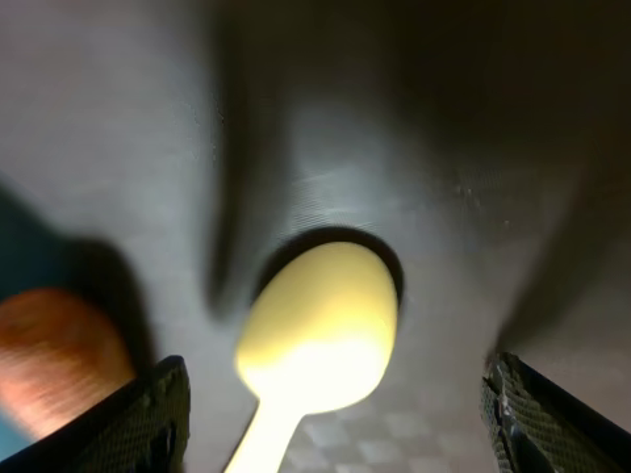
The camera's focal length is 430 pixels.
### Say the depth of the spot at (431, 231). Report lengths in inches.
Around 3.3 inches

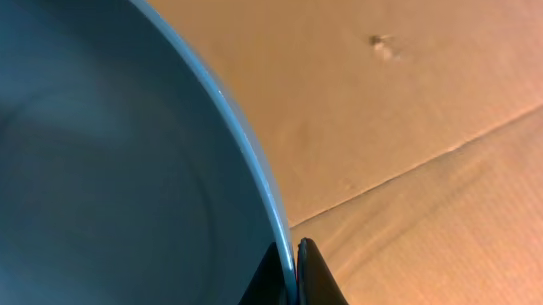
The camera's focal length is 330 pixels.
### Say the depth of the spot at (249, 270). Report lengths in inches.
Around 4.9 inches

